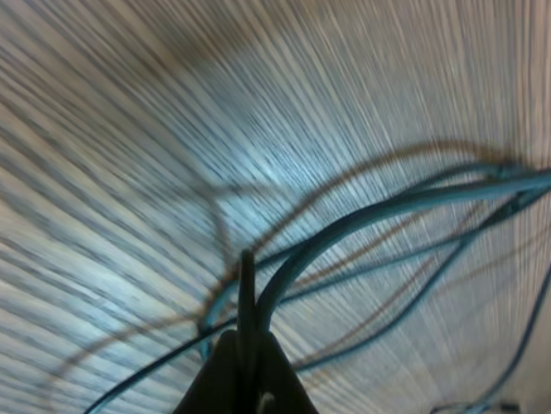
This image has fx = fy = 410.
<question>How far does point x=530, y=351 lie from the point of view of this shot? (Unit: cm) Answer in JSON.</question>
<answer>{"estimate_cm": 42.6}</answer>
<question>Looking at this photo, what's the depth of point x=426, y=130? (Unit: cm) Answer in JSON.</question>
<answer>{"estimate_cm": 14.1}</answer>
<question>What's the z-distance of point x=399, y=120 from the camera? (Unit: cm) Answer in JSON.</question>
<answer>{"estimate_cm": 13.2}</answer>
